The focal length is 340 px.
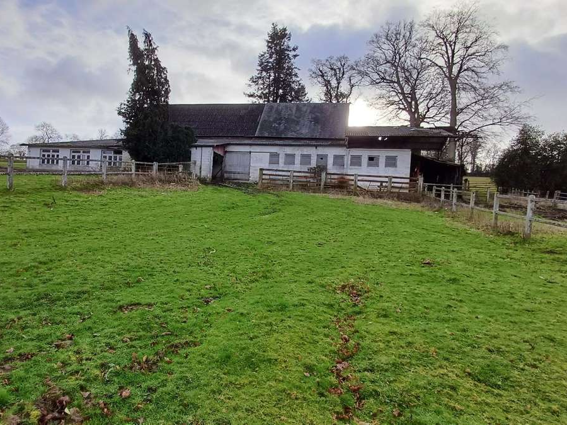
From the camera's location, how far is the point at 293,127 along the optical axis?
30.1m

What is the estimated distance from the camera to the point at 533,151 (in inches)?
1201

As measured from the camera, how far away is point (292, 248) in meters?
7.65

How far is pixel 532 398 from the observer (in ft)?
10.9

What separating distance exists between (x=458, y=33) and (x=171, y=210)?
36860 mm

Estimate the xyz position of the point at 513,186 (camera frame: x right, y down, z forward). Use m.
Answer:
(19.45, -2.22, 31.26)

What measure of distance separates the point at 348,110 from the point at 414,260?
83.5 feet

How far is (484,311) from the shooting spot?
5.00 metres

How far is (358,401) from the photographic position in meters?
3.14

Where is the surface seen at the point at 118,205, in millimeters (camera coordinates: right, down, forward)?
(-5265, -223, 10470)

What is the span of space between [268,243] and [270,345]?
13.9 ft

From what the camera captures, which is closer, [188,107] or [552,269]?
[552,269]

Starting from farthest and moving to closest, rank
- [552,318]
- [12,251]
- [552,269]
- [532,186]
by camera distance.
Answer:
[532,186] > [552,269] > [12,251] > [552,318]

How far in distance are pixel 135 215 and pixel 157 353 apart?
682cm

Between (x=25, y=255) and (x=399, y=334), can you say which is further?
(x=25, y=255)

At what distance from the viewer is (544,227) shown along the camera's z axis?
38.1 feet

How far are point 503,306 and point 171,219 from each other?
7734 mm

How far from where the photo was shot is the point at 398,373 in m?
3.54

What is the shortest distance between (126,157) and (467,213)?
80.7ft

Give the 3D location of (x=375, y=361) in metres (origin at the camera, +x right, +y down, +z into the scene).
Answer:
(0.96, 1.57, 3.73)

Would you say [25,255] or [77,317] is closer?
[77,317]

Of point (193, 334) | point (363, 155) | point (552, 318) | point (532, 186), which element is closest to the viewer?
point (193, 334)

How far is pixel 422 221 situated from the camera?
479 inches
